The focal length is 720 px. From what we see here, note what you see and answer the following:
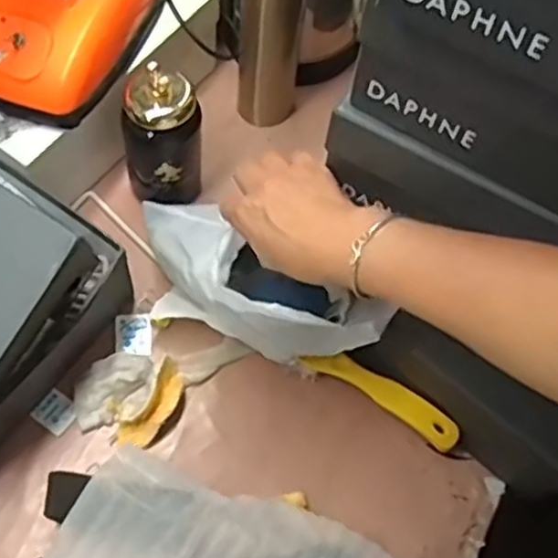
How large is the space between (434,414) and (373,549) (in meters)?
0.13

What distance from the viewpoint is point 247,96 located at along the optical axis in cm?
84.2

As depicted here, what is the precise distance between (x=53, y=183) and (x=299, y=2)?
311 mm

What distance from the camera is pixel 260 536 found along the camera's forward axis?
54.6 centimetres

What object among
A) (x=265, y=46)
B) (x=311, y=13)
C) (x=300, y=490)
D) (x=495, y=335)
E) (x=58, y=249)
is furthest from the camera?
(x=311, y=13)

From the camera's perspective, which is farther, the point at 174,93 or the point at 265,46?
the point at 265,46

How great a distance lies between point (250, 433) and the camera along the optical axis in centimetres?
67.2

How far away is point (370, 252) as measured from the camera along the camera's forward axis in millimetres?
456

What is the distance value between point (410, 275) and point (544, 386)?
0.09 meters

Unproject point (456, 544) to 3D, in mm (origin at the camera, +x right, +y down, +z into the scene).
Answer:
(149, 228, 634)

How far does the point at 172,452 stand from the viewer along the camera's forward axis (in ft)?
2.15

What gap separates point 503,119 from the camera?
422 mm

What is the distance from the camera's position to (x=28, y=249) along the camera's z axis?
1.805ft

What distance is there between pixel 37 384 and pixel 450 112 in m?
0.43

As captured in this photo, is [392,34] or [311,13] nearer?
[392,34]

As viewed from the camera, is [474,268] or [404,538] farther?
[404,538]

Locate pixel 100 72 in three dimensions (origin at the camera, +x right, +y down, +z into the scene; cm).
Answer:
(-17.1, -19.6, 68.1)

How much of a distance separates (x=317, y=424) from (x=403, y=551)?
0.13m

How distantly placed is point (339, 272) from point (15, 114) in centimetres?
38.4

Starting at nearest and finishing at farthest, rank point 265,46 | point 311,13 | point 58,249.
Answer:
point 58,249 < point 265,46 < point 311,13

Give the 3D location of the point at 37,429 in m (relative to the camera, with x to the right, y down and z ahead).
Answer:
(-0.225, 0.141, 0.647)

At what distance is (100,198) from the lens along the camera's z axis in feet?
2.53

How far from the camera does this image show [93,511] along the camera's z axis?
0.53m
